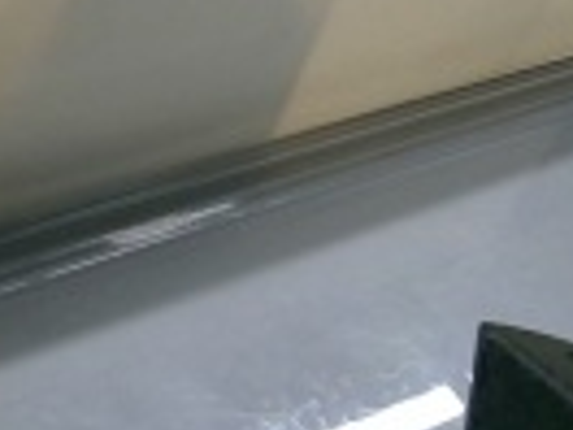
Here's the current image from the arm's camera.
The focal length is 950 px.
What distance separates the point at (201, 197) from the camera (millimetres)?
166 mm
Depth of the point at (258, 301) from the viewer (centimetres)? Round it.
16 cm
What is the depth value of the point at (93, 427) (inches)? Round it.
5 in
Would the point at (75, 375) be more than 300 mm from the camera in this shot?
no
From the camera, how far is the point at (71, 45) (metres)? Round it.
0.13 m
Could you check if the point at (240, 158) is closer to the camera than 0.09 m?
no
